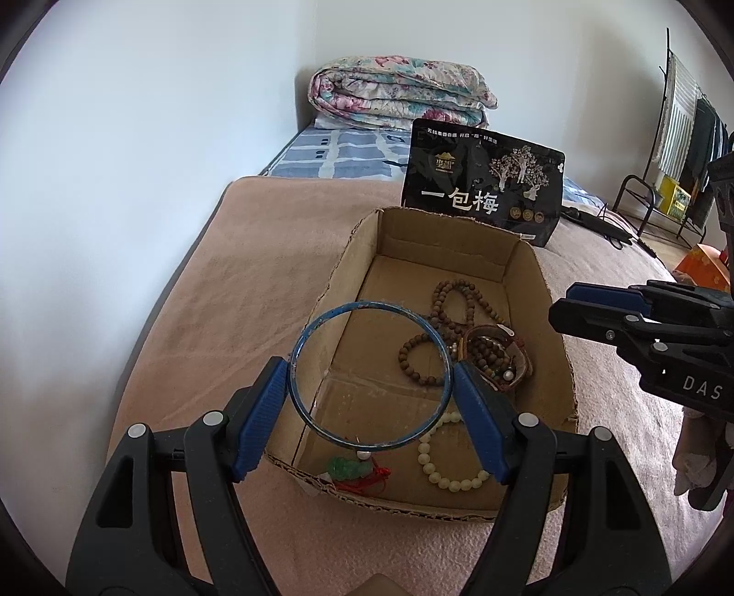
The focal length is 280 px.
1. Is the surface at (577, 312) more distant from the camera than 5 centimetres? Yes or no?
yes
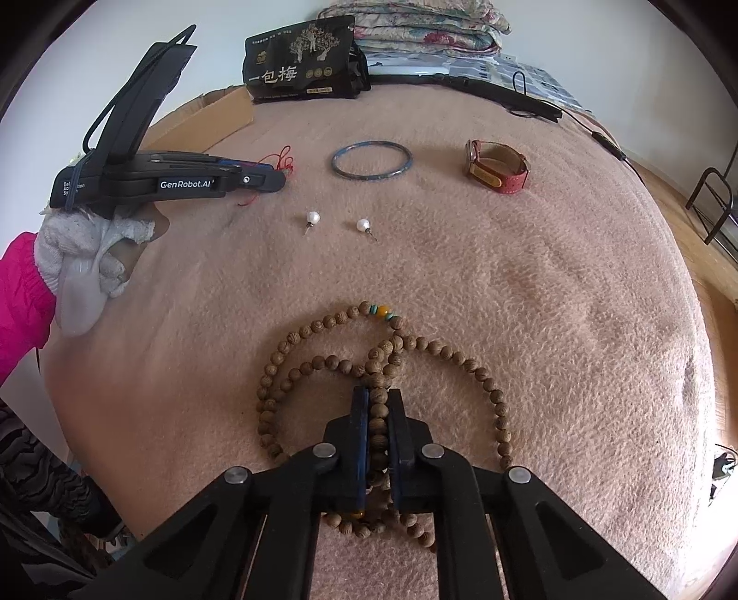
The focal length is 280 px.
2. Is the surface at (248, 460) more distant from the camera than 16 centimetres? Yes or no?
no
